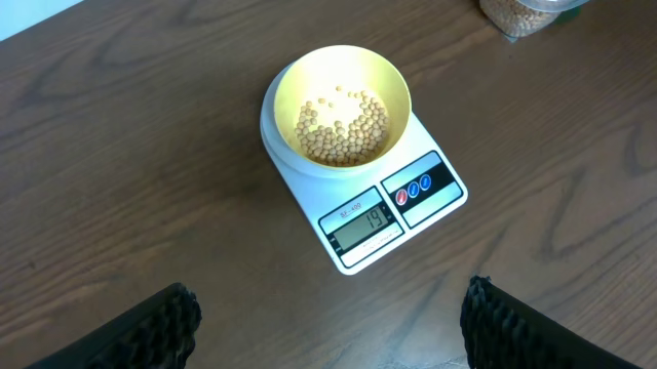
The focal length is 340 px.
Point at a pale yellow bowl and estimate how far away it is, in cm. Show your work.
Location: (350, 67)
Edges: (283, 78), (401, 136)
Apparent size = √((401 - 283)² + (136 - 78)²) = 131 px
Actual size ≈ 11.7 cm
Distance from the camera = focal length × actual size / apparent size = 340 × 11.7 / 131 = 30.4 cm
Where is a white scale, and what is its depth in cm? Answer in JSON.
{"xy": [368, 208], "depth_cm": 32.6}
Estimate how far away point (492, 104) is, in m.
0.378
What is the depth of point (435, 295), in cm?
32.0
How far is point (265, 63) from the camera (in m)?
0.399
